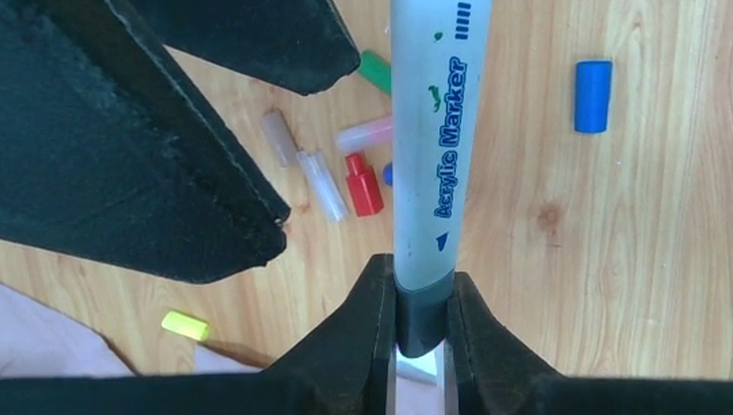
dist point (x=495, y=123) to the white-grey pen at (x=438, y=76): 22 cm
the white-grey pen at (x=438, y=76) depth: 7 cm
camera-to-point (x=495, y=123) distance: 29 cm
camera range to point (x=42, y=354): 50 cm
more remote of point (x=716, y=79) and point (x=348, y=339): point (x=716, y=79)
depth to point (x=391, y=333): 10 cm
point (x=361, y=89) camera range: 31 cm
